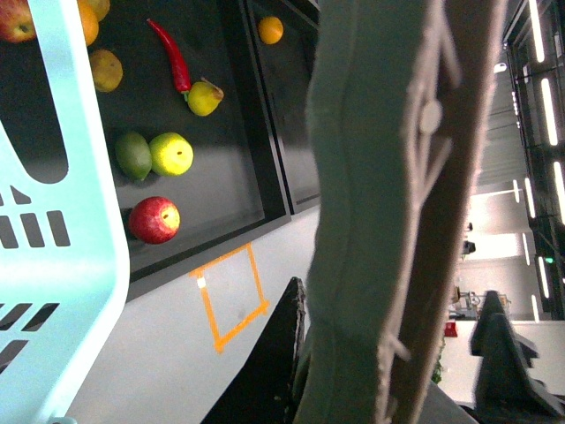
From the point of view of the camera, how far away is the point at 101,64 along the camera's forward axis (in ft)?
1.711

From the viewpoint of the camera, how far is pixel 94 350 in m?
0.183

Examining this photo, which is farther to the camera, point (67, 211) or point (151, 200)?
point (151, 200)

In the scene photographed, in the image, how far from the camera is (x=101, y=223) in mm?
206

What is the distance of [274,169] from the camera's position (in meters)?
0.958

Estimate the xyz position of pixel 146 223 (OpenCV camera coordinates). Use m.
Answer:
(-0.215, 0.012, 0.558)

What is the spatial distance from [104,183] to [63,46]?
7.1 centimetres

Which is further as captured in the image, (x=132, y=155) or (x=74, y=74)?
(x=132, y=155)

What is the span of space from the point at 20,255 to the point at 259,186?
76.1cm

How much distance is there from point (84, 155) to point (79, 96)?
0.102ft

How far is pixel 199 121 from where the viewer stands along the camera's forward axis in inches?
30.78

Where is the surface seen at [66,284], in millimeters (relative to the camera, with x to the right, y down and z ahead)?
(-135, 43, 219)

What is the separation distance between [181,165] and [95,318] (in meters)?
0.463

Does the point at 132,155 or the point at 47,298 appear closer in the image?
the point at 47,298

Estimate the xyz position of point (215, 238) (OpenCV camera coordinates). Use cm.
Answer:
(-14.7, 5.1, 78.0)

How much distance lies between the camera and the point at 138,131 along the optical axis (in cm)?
62.1

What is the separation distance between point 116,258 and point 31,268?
2.61 inches

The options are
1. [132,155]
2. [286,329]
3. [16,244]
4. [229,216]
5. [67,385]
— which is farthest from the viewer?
[229,216]

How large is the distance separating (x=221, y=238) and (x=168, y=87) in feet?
1.092

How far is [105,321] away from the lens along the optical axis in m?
0.195

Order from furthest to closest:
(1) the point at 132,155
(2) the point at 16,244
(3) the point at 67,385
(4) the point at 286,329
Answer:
1. (1) the point at 132,155
2. (2) the point at 16,244
3. (3) the point at 67,385
4. (4) the point at 286,329

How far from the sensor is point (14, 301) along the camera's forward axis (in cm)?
22.3

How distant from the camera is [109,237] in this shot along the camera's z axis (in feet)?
0.686
